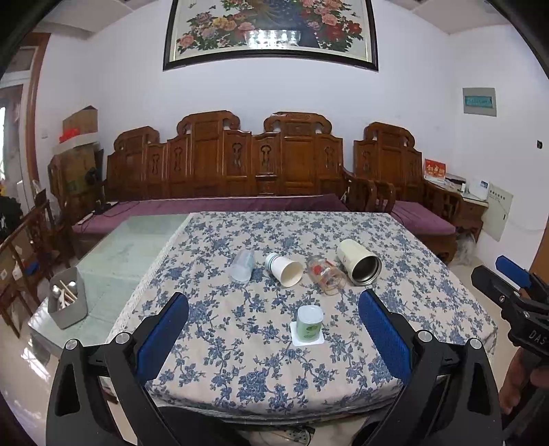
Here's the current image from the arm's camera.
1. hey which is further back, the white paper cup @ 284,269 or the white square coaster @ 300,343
The white paper cup.
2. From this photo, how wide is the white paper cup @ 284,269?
6.1cm.
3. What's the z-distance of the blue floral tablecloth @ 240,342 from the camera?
36.4cm.
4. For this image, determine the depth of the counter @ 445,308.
39.4cm.
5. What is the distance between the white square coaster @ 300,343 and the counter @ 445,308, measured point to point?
40.7cm.
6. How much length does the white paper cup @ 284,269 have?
9.2cm.
